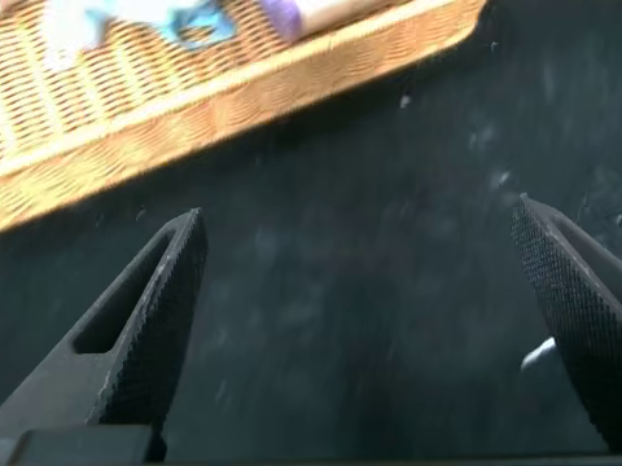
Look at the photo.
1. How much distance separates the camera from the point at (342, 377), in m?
0.268 m.
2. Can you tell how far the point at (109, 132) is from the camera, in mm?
232 mm.
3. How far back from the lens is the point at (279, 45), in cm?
30.7 cm.
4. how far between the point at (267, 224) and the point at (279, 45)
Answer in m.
0.133 m.
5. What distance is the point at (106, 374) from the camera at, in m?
0.071 m.
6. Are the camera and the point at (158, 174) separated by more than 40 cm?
No.
